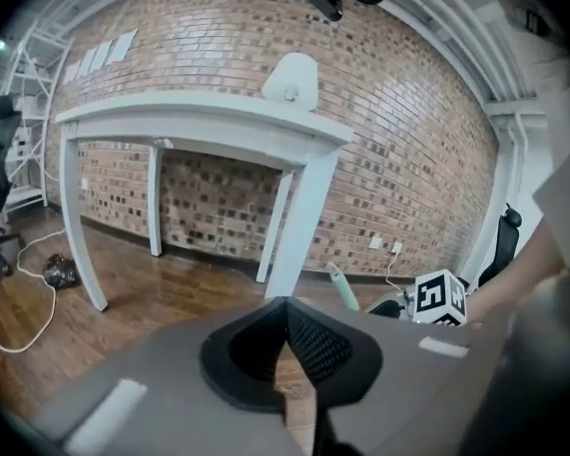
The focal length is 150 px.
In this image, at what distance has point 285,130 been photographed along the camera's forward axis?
0.716 feet

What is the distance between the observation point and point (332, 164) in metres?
0.240

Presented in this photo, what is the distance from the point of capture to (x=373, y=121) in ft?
2.385

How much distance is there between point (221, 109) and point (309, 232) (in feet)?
0.850

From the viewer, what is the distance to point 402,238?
1063 millimetres

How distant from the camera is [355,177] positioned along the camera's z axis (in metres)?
0.847

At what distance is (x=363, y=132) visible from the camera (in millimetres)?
750

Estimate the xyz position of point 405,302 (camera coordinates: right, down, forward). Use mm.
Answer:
(221, 139, 218)

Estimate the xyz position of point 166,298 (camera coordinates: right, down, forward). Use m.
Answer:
(-0.584, 0.356, 0.592)

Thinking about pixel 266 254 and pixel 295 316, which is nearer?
pixel 295 316

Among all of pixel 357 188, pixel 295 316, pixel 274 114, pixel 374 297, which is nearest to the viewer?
pixel 295 316

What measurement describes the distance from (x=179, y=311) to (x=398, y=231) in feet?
4.942

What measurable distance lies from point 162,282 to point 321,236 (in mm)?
988

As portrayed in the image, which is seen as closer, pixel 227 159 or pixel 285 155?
pixel 285 155

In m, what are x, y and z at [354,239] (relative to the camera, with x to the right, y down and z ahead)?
(0.490, 0.086, 1.002)

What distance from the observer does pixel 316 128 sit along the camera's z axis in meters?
0.197

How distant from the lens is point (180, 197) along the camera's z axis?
30.52 inches

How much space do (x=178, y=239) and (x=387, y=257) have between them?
1581mm

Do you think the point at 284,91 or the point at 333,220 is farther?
the point at 333,220

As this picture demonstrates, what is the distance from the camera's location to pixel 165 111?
182mm

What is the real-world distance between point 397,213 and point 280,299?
4.008ft

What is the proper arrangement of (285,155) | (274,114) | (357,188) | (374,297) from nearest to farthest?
(274,114) < (285,155) < (357,188) < (374,297)

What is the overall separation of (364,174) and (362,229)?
1.241 ft
